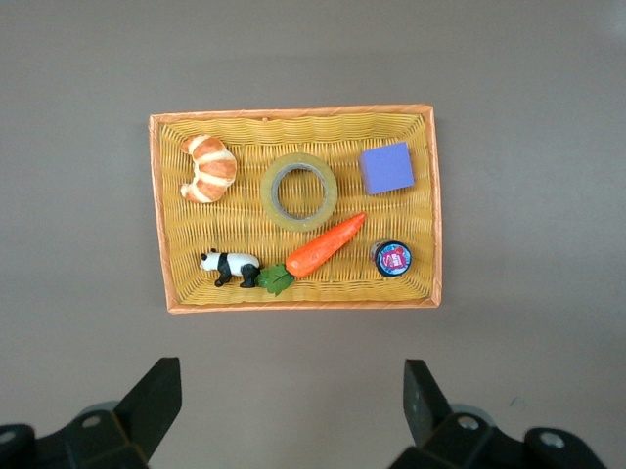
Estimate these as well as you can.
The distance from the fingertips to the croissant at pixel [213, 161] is 43.5cm.
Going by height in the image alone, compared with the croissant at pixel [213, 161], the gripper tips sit lower.
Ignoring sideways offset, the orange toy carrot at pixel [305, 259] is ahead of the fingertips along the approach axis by 40.2cm.
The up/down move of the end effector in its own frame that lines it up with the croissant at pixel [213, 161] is 13.9cm up.
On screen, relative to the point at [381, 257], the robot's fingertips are lower.
